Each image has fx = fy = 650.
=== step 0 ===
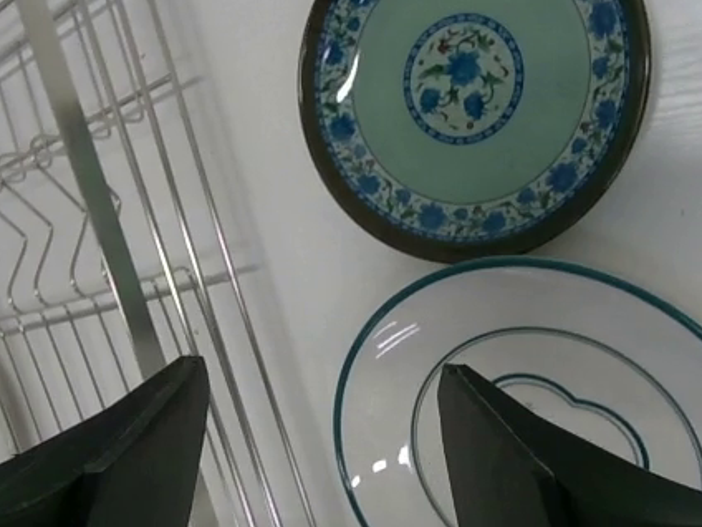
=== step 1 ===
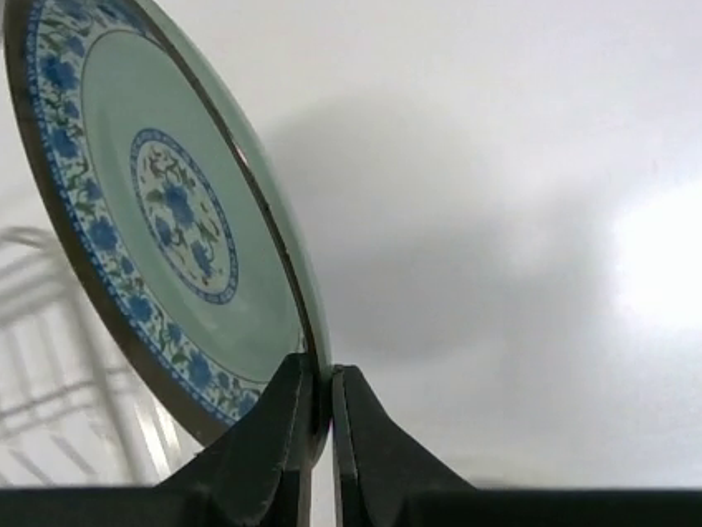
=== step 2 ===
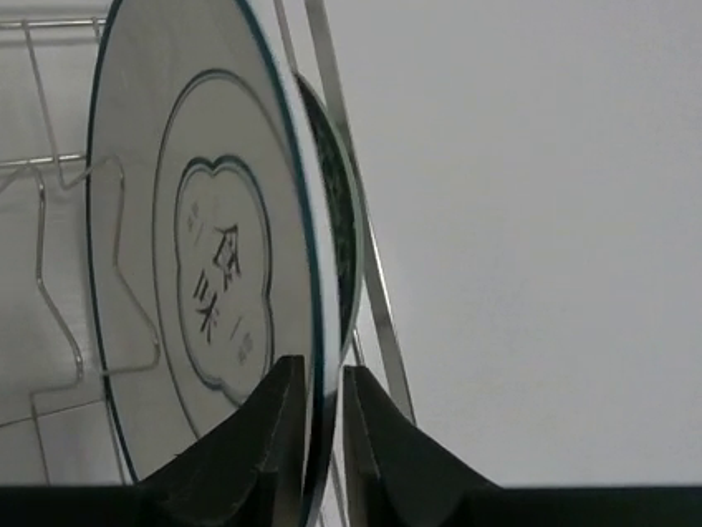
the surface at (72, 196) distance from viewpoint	30.8 centimeters.
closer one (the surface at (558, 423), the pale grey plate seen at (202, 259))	The pale grey plate seen at (202, 259).
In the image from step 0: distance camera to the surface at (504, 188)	27.9 centimeters.
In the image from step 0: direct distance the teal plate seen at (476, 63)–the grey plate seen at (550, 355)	12.9 centimeters.
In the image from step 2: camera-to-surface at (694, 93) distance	51.9 centimeters.
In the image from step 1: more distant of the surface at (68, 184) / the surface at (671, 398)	The surface at (671, 398).
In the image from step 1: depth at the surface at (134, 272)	20.4 centimeters.
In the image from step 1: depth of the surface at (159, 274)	20.2 centimeters.
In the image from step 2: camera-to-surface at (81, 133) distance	31.4 centimeters.
